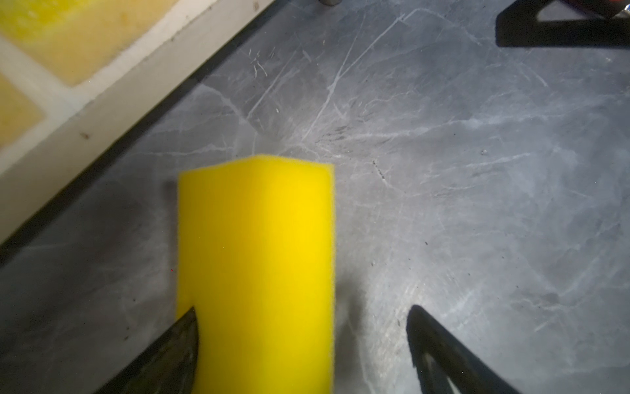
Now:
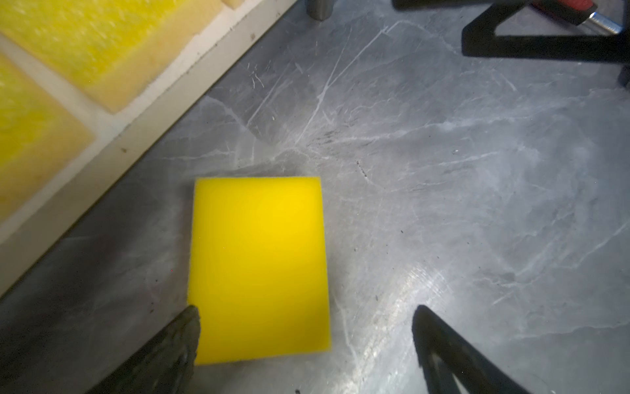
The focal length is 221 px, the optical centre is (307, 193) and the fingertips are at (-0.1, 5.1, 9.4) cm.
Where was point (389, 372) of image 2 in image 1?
out of view
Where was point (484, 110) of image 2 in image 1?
[514, 107]
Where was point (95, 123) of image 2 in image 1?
[45, 98]
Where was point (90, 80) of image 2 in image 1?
[28, 32]
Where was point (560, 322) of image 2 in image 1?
[613, 353]
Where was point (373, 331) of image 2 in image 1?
[395, 364]
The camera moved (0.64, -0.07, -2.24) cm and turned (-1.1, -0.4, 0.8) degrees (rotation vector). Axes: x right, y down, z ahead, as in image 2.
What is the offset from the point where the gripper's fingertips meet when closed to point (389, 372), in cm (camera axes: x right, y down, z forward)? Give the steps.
In image 1: out of view, so can't triangulate
Depth ~ 13.4 cm
Right of the camera ~ 5.0 cm
Down from the camera ~ 10.2 cm
Offset = (right, down, depth) - fingertips = (5.0, 10.2, 13.4) - (-0.1, 5.1, 9.4) = (5.1, 5.1, 4.0) cm
Would the fingertips close on that exact spot? no
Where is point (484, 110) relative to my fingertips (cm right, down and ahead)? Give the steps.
In image 1: (514, 107)
Lens distortion: small
With the camera's turn undone = (514, 107) rotated by (1.1, 0.4, -0.8) degrees = (517, 99)
Disparity in x = 517 - 484 = 33 px
Pixels from centre = 517 - 307 = 210 px
Depth = (focal length * move right - pixels from centre * move ahead) / disparity = (221 * 0.64 - 210 * (-2.24)) / 33 = (141.44 - (-470.4)) / 33 = 611.84 / 33 = 18.5 cm
Right of the camera ~ 14.9 cm
Down from the camera ~ -6.5 cm
Offset = (right, down, depth) - fingertips = (14.9, -6.5, 18.5) - (-0.1, 5.1, 9.4) = (15.0, -11.6, 9.1) cm
Would the fingertips close on that exact spot? no
